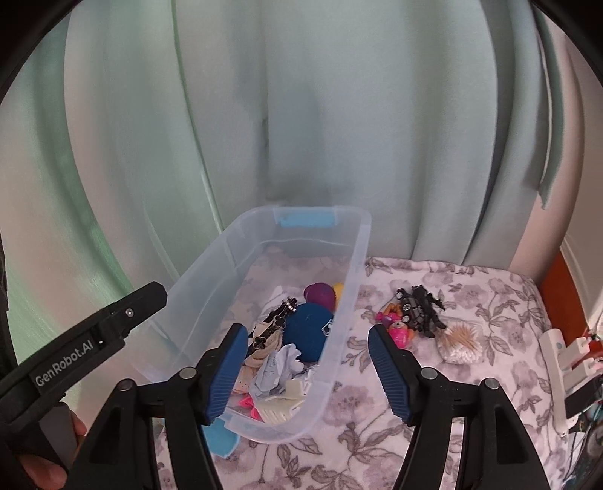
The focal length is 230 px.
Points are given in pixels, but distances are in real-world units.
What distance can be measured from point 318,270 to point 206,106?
37.7 centimetres

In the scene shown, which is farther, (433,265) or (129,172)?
(433,265)

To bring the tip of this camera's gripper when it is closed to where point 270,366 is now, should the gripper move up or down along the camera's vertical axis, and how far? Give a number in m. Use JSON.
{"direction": "down", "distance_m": 0.074}

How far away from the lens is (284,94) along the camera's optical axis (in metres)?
0.26

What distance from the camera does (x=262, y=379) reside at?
0.23 m

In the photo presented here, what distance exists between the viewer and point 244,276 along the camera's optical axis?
1.254 feet

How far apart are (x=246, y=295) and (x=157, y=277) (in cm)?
19.2

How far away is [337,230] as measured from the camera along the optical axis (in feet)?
1.15

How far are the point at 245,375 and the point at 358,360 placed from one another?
0.16 m

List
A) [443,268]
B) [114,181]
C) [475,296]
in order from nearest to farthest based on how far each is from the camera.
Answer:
[114,181], [475,296], [443,268]

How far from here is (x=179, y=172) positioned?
32.6 centimetres

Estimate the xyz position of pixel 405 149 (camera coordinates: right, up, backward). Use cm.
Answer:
(15.1, 17.4, -29.3)

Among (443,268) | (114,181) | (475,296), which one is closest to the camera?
(114,181)

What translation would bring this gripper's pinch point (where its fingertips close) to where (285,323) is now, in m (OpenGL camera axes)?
(-0.025, -0.035, -0.148)

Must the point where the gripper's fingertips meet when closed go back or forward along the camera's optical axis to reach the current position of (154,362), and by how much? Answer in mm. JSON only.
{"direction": "forward", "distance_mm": 72}

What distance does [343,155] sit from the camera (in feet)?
1.03

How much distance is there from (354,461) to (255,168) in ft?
1.53

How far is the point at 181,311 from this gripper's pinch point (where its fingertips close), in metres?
0.20

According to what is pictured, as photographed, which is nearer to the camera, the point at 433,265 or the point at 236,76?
the point at 236,76

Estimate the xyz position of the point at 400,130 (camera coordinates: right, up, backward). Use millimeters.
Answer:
(137, 194, -274)

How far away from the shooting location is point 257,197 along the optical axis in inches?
16.35

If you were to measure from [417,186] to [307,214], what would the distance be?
0.19 m

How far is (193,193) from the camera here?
36.2 cm

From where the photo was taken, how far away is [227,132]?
321 mm

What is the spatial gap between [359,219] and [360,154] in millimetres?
101

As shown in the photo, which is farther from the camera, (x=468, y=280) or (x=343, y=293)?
(x=468, y=280)

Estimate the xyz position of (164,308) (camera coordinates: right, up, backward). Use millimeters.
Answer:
(-162, -50, -230)
